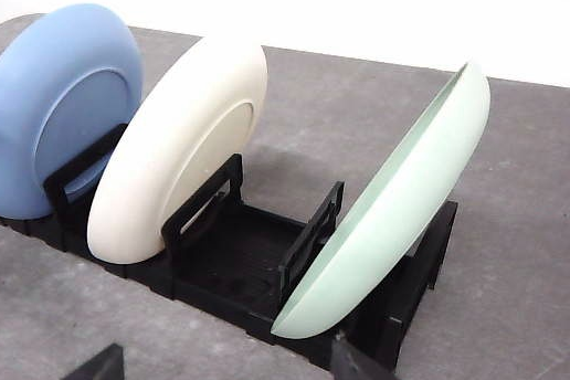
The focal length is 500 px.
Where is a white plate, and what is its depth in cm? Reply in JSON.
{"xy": [198, 116], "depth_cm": 31.2}
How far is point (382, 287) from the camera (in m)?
0.32
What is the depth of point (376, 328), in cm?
31.8
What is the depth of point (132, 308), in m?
0.41
